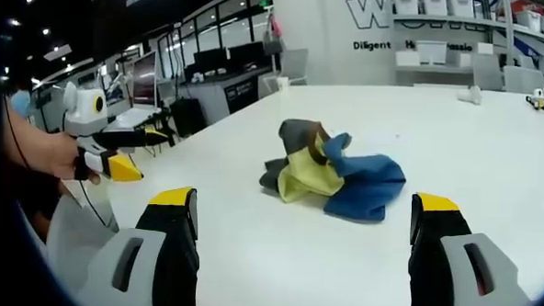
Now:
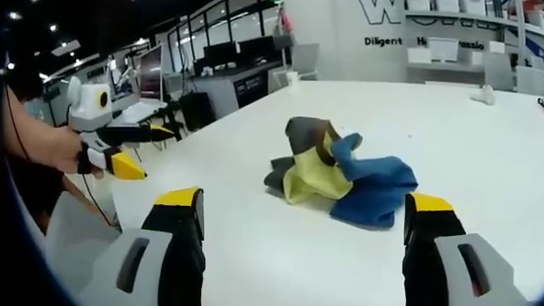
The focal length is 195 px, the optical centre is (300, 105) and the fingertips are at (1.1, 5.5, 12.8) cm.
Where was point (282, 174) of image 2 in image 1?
[276, 173]
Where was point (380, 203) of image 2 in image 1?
[371, 198]
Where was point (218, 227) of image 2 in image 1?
[213, 228]
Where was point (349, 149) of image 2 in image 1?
[340, 148]
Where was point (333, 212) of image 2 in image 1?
[326, 208]
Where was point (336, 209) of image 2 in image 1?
[329, 205]
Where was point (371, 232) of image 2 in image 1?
[364, 225]
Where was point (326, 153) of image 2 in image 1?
[318, 153]
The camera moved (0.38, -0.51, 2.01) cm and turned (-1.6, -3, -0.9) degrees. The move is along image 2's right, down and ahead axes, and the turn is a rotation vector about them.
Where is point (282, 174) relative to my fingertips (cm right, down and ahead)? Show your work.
Same point in image 1: (276, 173)
Lens distortion: small
Corrected for the turn = (276, 173) rotated by (1.6, 3, 0.9) degrees = (285, 166)
Shift in y = 166 - 174 = -8 px, too small to triangulate
Depth by eye ≈ 35.5 cm
Right of the camera ≈ -3.4 cm
Down from the camera ≈ 13.2 cm
From the fingertips = (right, down, depth) - fingertips = (-3.4, 13.2, 35.5) - (1.1, 5.5, 12.8) = (-4.5, 7.7, 22.7) cm
Between the fingers? no
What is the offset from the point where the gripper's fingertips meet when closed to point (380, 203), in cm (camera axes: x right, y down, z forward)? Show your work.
Same point in image 1: (371, 198)
Lens distortion: too large to triangulate
Depth by eye ≈ 25.7 cm
Right of the camera ≈ 12.5 cm
Down from the camera ≈ 15.3 cm
From the fingertips = (right, down, depth) - fingertips = (12.5, 15.3, 25.7) - (1.1, 5.5, 12.8) = (11.4, 9.8, 12.9) cm
Between the fingers? no
